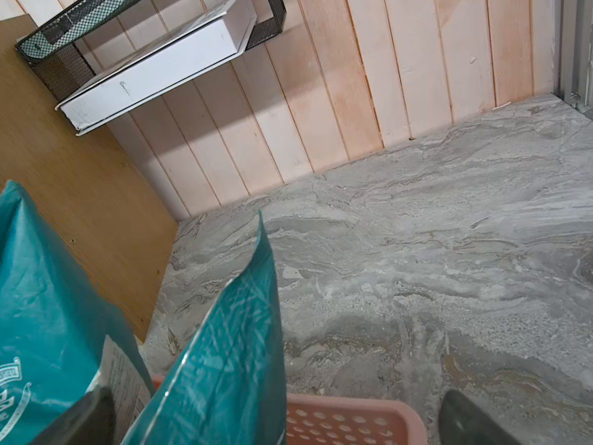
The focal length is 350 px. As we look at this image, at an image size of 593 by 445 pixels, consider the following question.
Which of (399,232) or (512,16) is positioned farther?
(512,16)

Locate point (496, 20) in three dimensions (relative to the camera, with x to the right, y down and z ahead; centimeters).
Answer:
(28.9, -27.4, 51.4)

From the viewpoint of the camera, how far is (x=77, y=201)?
1.447 feet

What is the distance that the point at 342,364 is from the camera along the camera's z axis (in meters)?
0.362

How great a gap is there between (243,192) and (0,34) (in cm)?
42.2

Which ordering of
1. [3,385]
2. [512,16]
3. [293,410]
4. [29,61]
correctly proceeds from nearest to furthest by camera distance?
[3,385] → [293,410] → [29,61] → [512,16]

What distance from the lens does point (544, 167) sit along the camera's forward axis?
1.473 ft

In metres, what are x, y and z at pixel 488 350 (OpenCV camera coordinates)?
(0.169, 0.105, 0.323)

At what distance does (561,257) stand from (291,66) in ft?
1.405

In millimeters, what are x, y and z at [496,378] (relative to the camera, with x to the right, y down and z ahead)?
(166, 121, 305)

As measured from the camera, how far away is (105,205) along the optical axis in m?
0.489

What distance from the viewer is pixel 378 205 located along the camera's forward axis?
515 mm

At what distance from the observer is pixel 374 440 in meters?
0.267

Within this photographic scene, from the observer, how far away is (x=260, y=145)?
63.6 centimetres

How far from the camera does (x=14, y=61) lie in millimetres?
407

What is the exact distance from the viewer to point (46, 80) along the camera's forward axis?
0.446 meters

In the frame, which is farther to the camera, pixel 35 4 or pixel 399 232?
pixel 35 4

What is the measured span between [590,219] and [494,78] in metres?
0.278

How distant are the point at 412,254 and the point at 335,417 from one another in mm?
222

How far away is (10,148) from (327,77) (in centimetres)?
44.4

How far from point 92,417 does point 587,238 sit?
44.0 centimetres

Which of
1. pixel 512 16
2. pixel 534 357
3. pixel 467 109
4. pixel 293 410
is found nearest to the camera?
pixel 293 410
